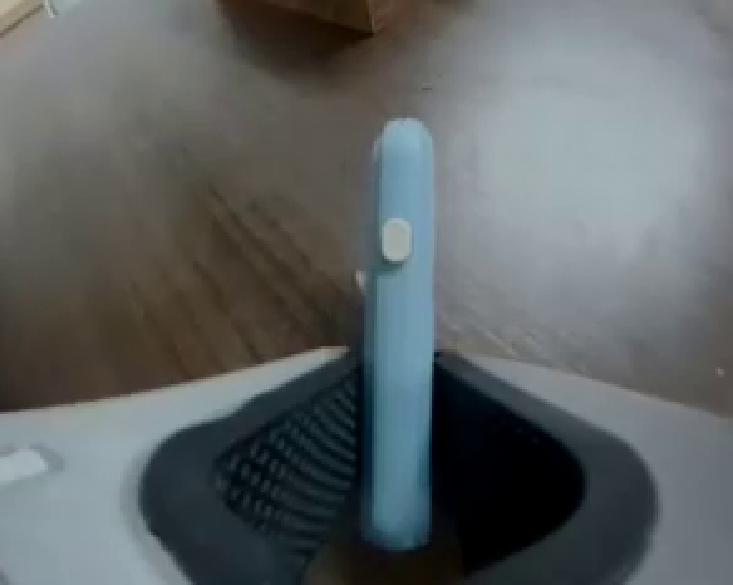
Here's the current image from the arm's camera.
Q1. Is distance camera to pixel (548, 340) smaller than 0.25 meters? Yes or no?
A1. yes

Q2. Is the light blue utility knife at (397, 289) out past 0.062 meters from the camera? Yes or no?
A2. yes

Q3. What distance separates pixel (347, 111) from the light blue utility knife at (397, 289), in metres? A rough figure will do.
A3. The estimated distance from the light blue utility knife at (397, 289) to pixel (347, 111) is 0.12 meters.

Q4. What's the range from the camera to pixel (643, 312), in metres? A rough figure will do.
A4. Pixel (643, 312) is at a depth of 0.12 meters.

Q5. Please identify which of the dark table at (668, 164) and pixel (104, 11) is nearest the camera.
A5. Between the dark table at (668, 164) and pixel (104, 11), the one that comes first in depth is the dark table at (668, 164).

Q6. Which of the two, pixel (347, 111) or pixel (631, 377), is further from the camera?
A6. Between pixel (347, 111) and pixel (631, 377), the more distant from the lens is pixel (347, 111).

